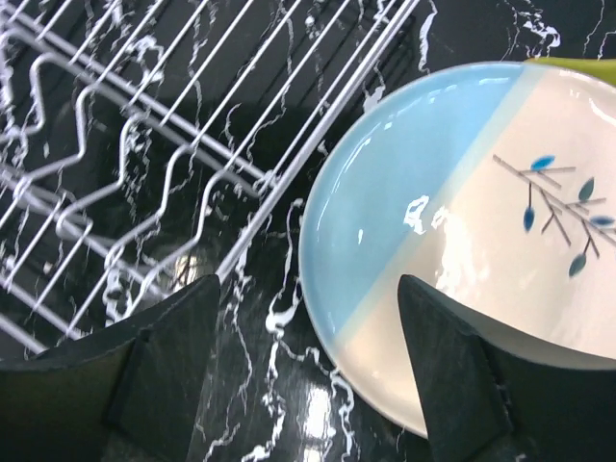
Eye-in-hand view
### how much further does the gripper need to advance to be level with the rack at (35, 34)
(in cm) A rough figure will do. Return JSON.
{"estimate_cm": 25}

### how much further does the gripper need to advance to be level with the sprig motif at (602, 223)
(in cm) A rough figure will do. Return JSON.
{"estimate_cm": 5}

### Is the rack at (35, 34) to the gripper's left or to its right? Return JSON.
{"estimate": "left"}

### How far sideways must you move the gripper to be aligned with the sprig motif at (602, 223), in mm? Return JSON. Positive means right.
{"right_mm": 154}

